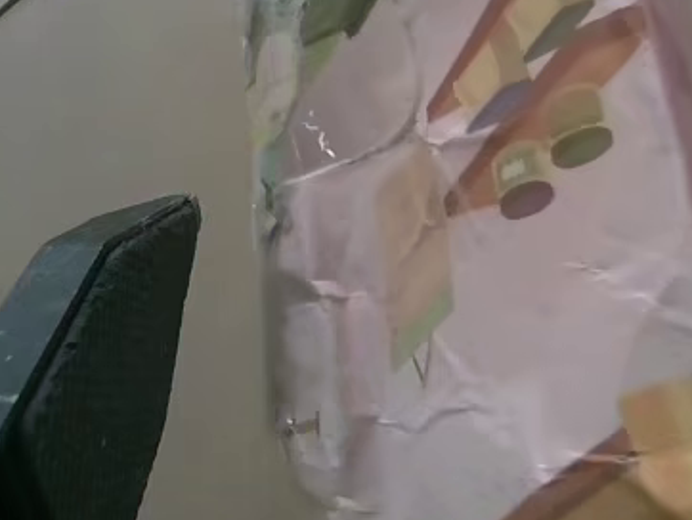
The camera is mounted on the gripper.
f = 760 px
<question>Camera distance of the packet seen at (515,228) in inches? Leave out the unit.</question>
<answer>3.4</answer>
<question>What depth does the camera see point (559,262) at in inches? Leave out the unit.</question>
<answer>3.2</answer>
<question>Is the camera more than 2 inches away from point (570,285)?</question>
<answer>Yes.</answer>
